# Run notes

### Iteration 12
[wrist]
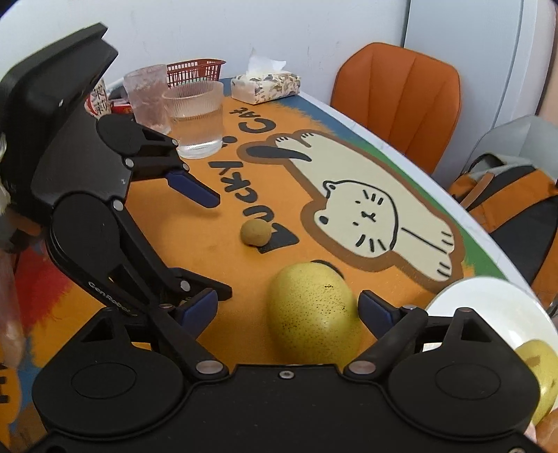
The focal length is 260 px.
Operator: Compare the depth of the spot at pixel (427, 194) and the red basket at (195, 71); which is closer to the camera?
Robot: the spot at pixel (427, 194)

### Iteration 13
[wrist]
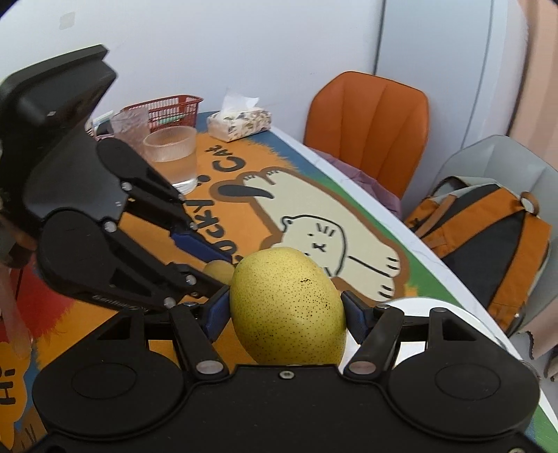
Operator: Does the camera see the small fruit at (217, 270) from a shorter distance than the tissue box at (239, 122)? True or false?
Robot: True

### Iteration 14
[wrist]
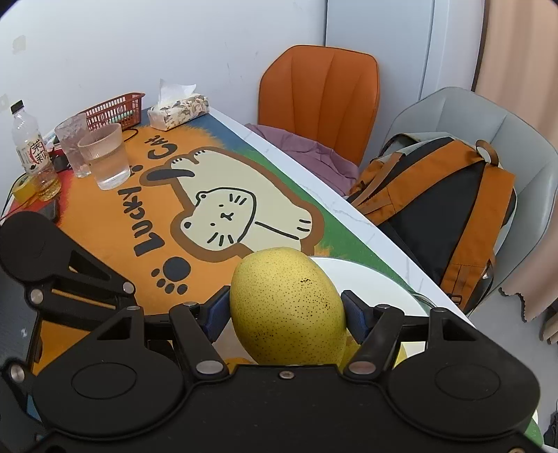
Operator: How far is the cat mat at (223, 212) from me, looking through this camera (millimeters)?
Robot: 348 millimetres.
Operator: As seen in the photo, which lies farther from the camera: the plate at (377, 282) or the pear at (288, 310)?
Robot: Farther: the plate
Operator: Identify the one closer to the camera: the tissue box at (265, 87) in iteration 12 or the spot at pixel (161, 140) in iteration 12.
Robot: The spot at pixel (161, 140) in iteration 12 is nearer.
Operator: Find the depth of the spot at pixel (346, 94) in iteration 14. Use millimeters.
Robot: Close to 828 millimetres.
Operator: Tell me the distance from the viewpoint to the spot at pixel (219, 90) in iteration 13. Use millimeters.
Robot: Depth: 772 millimetres.
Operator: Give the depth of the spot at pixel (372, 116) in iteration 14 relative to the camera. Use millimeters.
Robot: It's 772 millimetres away.
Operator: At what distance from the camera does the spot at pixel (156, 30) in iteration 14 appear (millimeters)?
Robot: Depth: 582 millimetres.
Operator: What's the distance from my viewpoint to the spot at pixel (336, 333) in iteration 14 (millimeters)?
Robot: 112 millimetres from the camera.
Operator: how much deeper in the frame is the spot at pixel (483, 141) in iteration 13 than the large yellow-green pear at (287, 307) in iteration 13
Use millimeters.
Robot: 426 millimetres more distance.
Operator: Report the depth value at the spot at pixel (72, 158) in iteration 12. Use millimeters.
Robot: Looks like 108 millimetres.
